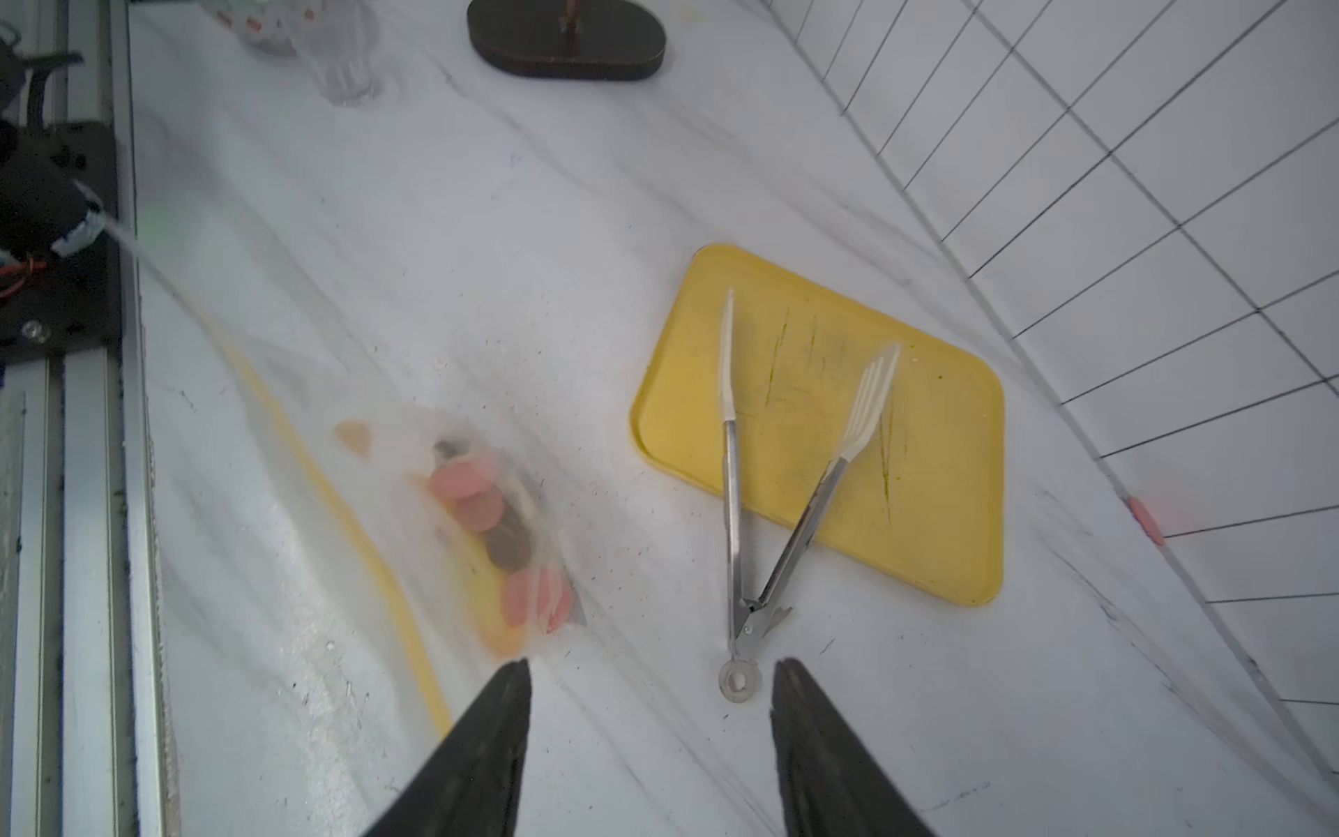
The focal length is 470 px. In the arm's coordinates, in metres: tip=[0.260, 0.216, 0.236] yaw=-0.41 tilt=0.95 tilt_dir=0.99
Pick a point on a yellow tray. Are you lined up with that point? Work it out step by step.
Yellow tray: pixel (918, 503)
Spot straight below the gripper: (571, 677)
Offset right in the image: about 0.268 m
Offset up in the image: about 0.119 m
Image right, in the arm's axes = (cos(yaw), sin(yaw)) = (cos(-0.41), sin(-0.41)) = (0.917, -0.399)
Image up, in the arm's axes = (-sin(yaw), cos(yaw)) = (0.399, 0.917)
Move = offset right * image right + offset up * image up = 0.268 * (0.917, -0.399) + 0.119 * (0.399, 0.917) = (0.293, 0.002) m
Target = tip + move = (0.260, 0.216) + (0.293, 0.002) = (0.553, 0.218) m
Distance to move = sqrt(0.293^2 + 0.002^2) = 0.293 m
Lined up (within 0.02 m)? 0.293 >= 0.02, so no
